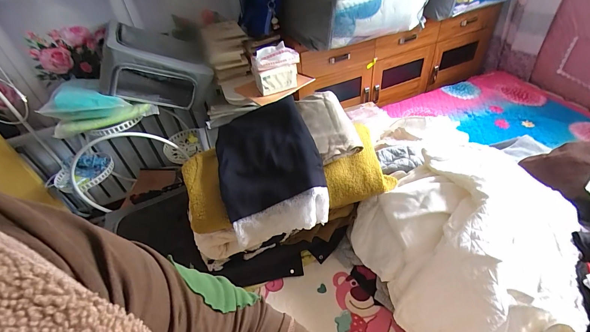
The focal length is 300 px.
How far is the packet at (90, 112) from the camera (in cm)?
114.0
